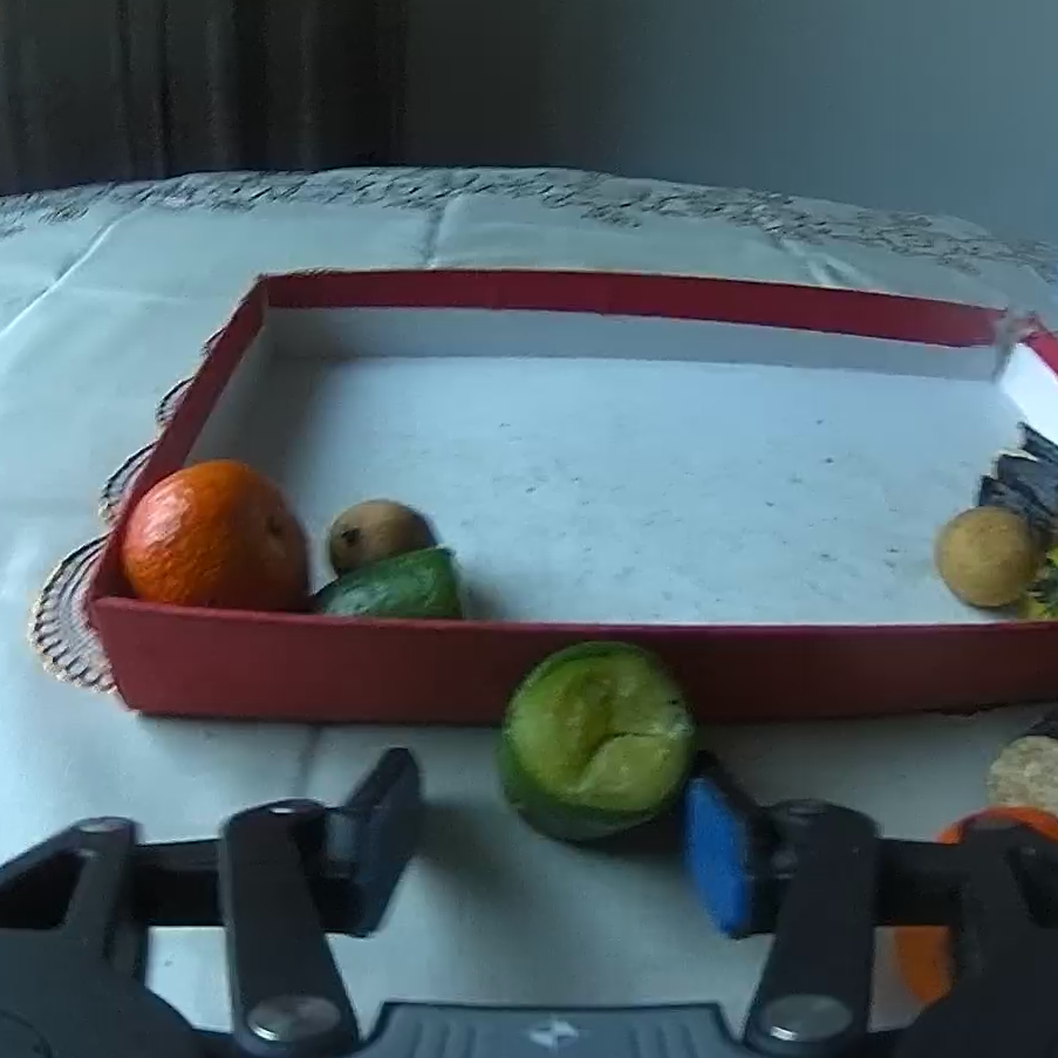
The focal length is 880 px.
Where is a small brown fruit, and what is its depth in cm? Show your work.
Position in the image: (377, 537)
Opposite edges: (326, 547), (423, 516)
Size in the image = sqrt((423 - 326)^2 + (547 - 516)^2) = 102 px
Actual size: about 2.4 cm
Distance = focal length * actual size / size in the image = 880 * 2.4 / 102 = 20.7 cm
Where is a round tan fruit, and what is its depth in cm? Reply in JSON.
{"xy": [985, 554], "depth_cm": 21.7}
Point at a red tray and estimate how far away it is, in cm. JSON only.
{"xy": [389, 675], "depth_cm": 17.0}
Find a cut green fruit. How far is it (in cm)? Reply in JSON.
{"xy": [593, 739], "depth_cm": 14.5}
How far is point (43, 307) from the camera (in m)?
0.360
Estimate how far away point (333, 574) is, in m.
0.199
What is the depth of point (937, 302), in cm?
33.1
